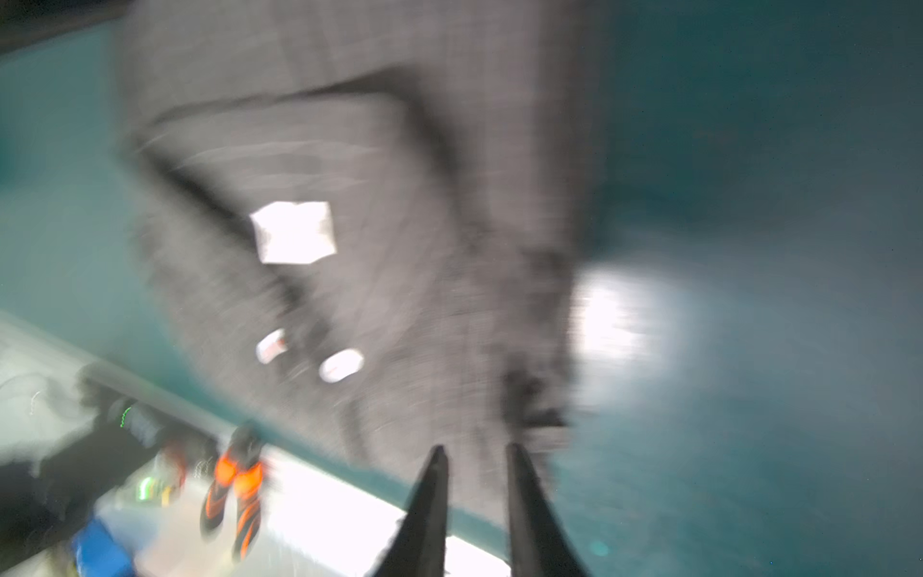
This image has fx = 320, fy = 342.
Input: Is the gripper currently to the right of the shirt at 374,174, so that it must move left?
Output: yes
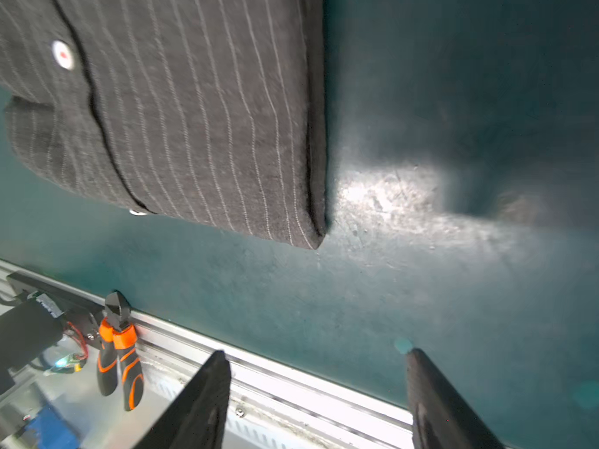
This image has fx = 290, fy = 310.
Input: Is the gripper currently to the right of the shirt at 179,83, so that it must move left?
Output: yes
